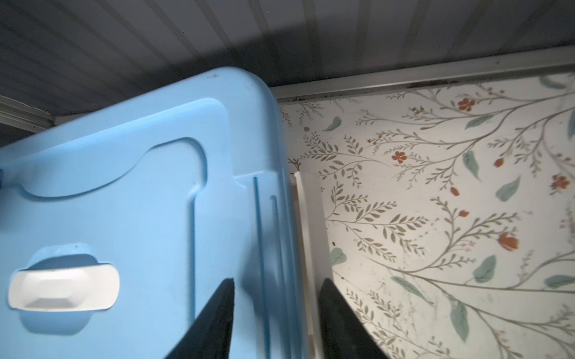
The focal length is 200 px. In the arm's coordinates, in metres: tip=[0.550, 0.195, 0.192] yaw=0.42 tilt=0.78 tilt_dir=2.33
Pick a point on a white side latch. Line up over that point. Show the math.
White side latch: pixel (81, 288)
Going straight down, the gripper lands at: (275, 290)
Gap right in the picture ≈ -0.137 m
Gap up in the picture ≈ -0.009 m
Picture right, in the arm's axes = (cos(yaw), sin(yaw)) = (cos(0.42), sin(0.42)) = (0.913, 0.408)
Picture up, in the arm's axes = (-sin(yaw), cos(yaw)) = (-0.408, 0.913)
Move = gap right × picture right + gap up × picture up = -0.137 × (0.913, 0.408) + (-0.009) × (-0.408, 0.913) = (-0.121, -0.064) m
New position = tip + move = (0.550, 0.195) + (-0.121, -0.064) = (0.429, 0.131) m
Length of the move = √((-0.121)² + (-0.064)²) = 0.137 m
Lined up to begin with (within 0.02 m)? 0.137 ≥ 0.02, so no
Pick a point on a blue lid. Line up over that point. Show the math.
Blue lid: pixel (150, 188)
Going straight down, the gripper lands at: (275, 290)
Gap right in the picture ≈ -0.083 m
Gap up in the picture ≈ 0.050 m
Picture right, in the arm's axes = (cos(yaw), sin(yaw)) = (cos(0.42), sin(0.42)) = (0.913, 0.408)
Picture up, in the arm's axes = (-sin(yaw), cos(yaw)) = (-0.408, 0.913)
Move = gap right × picture right + gap up × picture up = -0.083 × (0.913, 0.408) + 0.050 × (-0.408, 0.913) = (-0.096, 0.012) m
New position = tip + move = (0.550, 0.195) + (-0.096, 0.012) = (0.454, 0.207) m
Length of the move = √((-0.096)² + 0.012²) = 0.097 m
Lined up to begin with (within 0.02 m)? 0.097 ≥ 0.02, so no
